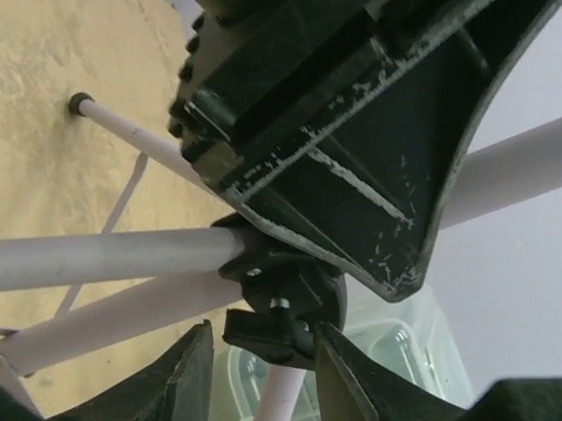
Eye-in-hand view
Camera-to-surface at [397, 65] range? Use a full sentence. The surface at [397, 65] lies at roughly 0.099 meters from the camera.
Estimate the camera's range to the surface at [297, 217]. Use a full sentence. The range from the camera to the surface at [297, 217] is 0.132 meters.
As seen in the photo, which lies farther from the camera: the surface at [533, 97] or the surface at [187, 351]? Use a full sentence. As for the surface at [533, 97] and the surface at [187, 351], the farther away is the surface at [533, 97].
Depth of the surface at [494, 316] from the viewer? Use a full sentence. The estimated depth of the surface at [494, 316] from the camera is 0.533 meters.
How much distance lies between the surface at [494, 316] and the surface at [397, 65], point to point? Use a full sentence. The vector from the surface at [494, 316] to the surface at [397, 65] has a length of 0.496 meters.
How much farther from the viewer is the surface at [214, 269] than the surface at [215, 101]? Use a full sentence. Subtracting the depth of the surface at [215, 101] from that of the surface at [214, 269] gives 0.042 meters.
The surface at [297, 217] to the surface at [214, 269], how far? Use a full sentence. A straight line from the surface at [297, 217] to the surface at [214, 269] would be 0.028 meters long.
